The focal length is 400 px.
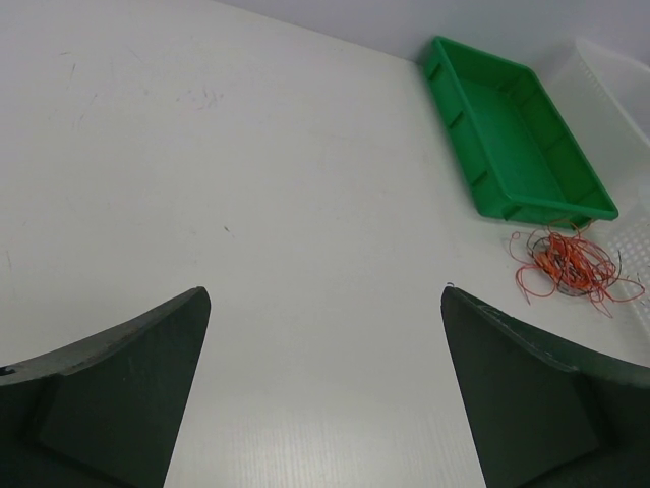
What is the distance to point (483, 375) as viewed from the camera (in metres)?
0.11

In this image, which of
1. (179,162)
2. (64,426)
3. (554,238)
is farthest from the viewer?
(554,238)

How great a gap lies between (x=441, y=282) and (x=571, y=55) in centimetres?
55.9

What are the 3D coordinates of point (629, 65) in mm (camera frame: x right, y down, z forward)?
(624, -365, 811)

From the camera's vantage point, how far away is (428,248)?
1.671 ft

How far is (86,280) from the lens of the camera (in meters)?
0.34

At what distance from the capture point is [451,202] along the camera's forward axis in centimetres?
57.5

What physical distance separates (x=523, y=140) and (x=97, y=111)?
707 mm

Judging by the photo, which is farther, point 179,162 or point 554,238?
point 554,238

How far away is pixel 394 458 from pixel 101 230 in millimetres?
338

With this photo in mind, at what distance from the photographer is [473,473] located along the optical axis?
0.37 meters

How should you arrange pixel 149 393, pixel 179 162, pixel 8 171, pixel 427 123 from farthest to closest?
pixel 427 123
pixel 179 162
pixel 8 171
pixel 149 393

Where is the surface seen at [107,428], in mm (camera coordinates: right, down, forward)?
(-46, 39, 82)

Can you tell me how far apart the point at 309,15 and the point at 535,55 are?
0.46 m

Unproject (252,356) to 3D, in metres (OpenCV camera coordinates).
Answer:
(-0.065, 0.100, 0.356)

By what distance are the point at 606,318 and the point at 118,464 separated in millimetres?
664

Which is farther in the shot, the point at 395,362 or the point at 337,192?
the point at 337,192

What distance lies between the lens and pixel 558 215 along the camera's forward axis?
1.939ft

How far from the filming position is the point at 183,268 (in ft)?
1.23

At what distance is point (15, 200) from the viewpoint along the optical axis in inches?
13.88

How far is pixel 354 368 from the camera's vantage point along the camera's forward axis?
38.6 cm

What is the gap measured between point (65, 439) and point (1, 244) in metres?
0.34
